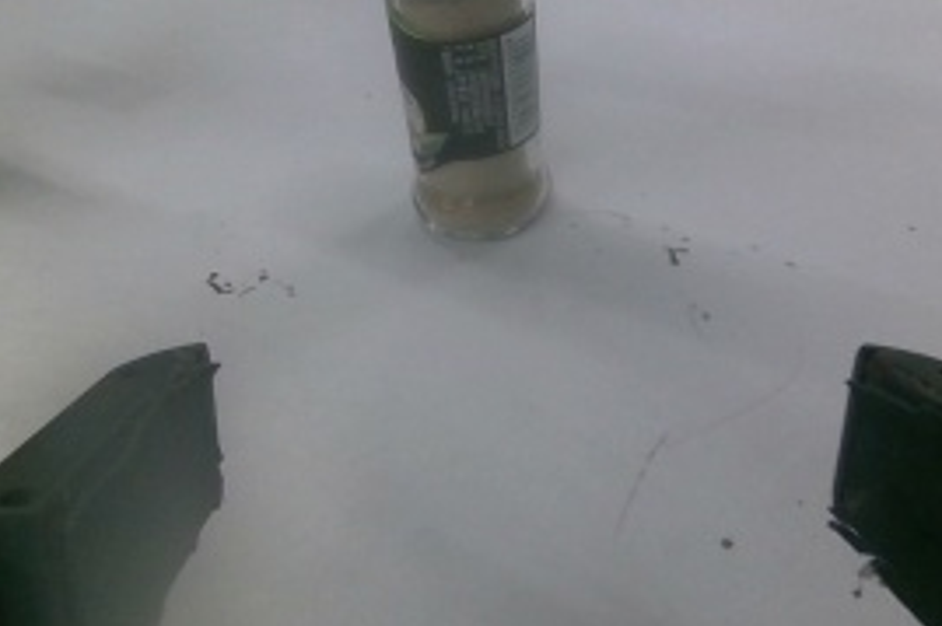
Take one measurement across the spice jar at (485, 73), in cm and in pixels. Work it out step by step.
Real size ≈ 3.5 cm
Opposite edges: (400, 76), (537, 72)
Size in the image = √((537 - 400)² + (76 - 72)²) = 137 px
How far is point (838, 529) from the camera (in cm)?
14.3
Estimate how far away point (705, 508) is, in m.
0.15
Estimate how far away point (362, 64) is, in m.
0.32
